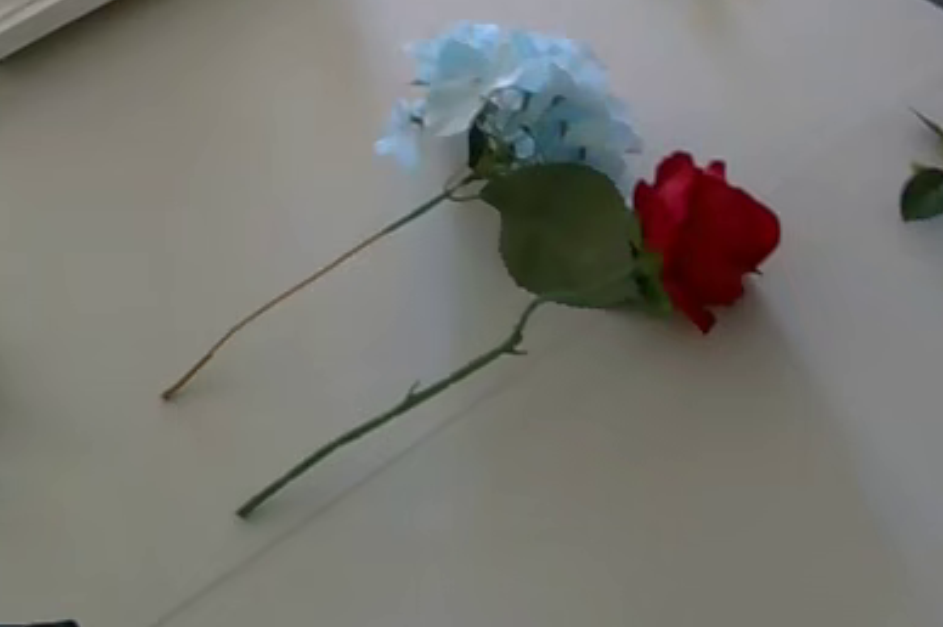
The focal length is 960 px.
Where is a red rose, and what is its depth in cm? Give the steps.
Location: (703, 236)
Edge pixels: (647, 183), (742, 277)
Apparent span = sqrt((742 - 647)**2 + (277 - 183)**2) = 134 px
Physical span ~ 6.9 cm
Distance = focal length * physical span / apparent span = 960 * 6.9 / 134 = 49.4 cm
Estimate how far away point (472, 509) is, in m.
0.478
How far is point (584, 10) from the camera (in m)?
0.705
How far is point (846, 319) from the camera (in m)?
0.509
